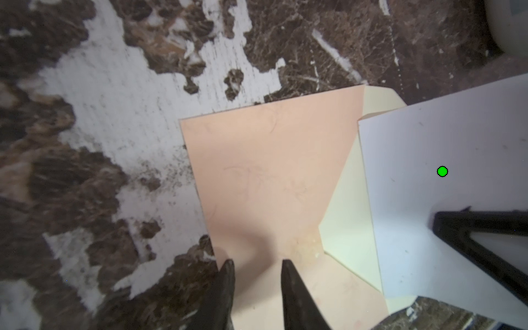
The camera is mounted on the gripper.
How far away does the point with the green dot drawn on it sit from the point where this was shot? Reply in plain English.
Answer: Its depth is about 11.2 cm.
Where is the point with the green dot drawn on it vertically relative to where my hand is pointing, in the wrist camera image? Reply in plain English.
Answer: Go 3.4 cm up.
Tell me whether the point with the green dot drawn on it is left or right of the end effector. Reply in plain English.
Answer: That's right.
